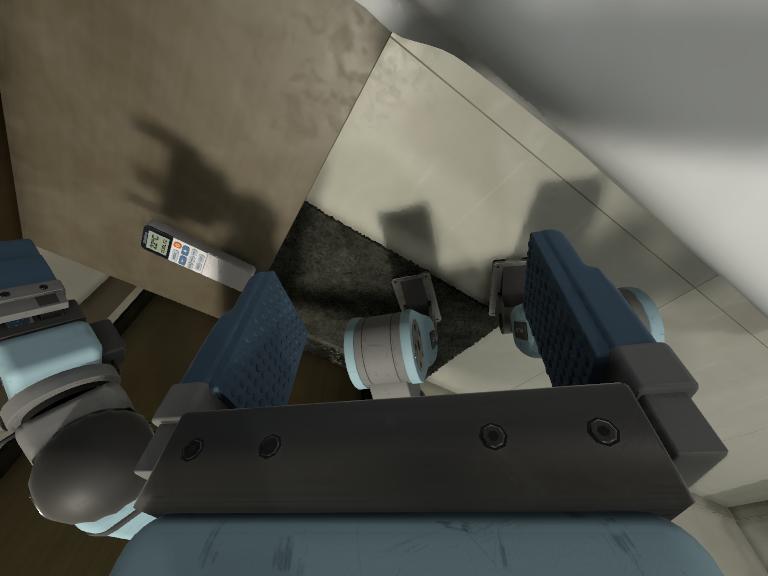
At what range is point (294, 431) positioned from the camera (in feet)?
0.217

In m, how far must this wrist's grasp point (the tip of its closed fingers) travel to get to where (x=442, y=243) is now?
0.836

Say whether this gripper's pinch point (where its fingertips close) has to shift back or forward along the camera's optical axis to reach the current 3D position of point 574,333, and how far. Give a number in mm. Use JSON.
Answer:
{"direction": "back", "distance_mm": 49}

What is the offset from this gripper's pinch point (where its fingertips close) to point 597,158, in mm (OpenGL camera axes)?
(172, 109, -141)

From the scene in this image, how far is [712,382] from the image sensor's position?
132.8 cm

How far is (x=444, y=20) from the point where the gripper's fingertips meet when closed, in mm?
205

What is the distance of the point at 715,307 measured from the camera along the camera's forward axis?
3.459 feet

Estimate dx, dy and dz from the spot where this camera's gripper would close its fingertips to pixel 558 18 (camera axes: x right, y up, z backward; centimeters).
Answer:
(9.4, 15.8, -5.7)

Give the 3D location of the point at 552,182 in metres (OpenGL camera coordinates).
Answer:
(0.419, 0.263, -0.805)

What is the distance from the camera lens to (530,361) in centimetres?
129.2

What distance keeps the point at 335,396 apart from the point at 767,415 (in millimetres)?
1956

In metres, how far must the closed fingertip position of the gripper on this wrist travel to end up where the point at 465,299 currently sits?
0.965

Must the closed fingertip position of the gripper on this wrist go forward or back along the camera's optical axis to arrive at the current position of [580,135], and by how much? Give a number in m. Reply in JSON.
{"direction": "forward", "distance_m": 0.119}

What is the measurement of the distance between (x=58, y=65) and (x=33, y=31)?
0.102 ft

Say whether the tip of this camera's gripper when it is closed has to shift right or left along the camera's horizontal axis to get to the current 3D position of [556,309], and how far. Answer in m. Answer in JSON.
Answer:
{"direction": "right", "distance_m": 0.043}

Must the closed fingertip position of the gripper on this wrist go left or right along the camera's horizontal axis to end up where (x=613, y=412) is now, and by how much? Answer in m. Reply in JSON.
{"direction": "right", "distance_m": 0.032}

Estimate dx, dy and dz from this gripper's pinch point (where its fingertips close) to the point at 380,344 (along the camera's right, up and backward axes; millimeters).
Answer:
(-13, -92, -397)

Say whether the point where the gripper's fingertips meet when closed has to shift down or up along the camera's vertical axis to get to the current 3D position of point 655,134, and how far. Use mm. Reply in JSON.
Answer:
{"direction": "up", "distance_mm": 109}

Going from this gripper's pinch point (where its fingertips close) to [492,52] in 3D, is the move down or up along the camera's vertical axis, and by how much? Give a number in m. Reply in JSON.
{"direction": "up", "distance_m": 0.160}

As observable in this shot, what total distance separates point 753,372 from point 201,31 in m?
1.983
